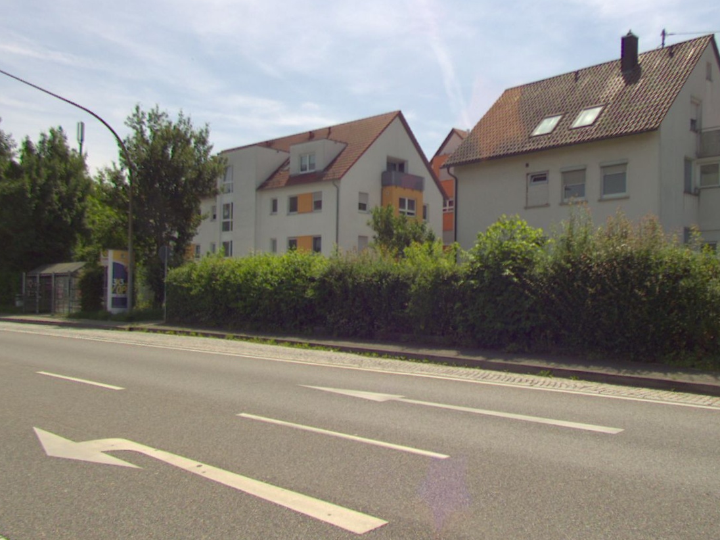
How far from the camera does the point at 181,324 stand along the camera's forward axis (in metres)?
25.3

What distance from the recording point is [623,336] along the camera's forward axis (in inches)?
433

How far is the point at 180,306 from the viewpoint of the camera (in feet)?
82.0

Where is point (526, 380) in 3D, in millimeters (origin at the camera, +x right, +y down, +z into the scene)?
(2631, 1689, 10174)

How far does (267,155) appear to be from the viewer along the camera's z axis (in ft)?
158

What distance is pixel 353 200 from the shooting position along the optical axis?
4270 centimetres

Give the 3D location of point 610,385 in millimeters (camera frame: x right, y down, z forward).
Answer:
(3752, 1675, 9611)

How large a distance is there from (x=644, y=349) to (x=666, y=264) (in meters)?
1.41

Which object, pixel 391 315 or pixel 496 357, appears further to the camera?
pixel 391 315

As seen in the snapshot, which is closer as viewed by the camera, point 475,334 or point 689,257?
point 689,257

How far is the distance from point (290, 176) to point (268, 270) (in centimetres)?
2642

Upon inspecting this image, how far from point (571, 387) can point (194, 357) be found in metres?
8.18

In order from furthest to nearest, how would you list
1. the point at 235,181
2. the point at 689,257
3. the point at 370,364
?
the point at 235,181
the point at 370,364
the point at 689,257

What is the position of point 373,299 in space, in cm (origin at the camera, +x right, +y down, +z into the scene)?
(36, 74, 1658)

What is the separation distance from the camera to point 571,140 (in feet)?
88.8

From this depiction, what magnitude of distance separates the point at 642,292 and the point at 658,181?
52.8ft

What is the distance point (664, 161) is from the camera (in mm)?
24749

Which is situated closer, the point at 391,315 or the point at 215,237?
the point at 391,315

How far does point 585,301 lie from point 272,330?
11170 mm

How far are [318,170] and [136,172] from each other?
646 inches

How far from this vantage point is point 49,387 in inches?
393

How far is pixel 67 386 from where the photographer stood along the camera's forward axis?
32.8ft

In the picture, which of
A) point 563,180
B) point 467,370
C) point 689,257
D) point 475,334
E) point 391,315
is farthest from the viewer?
point 563,180
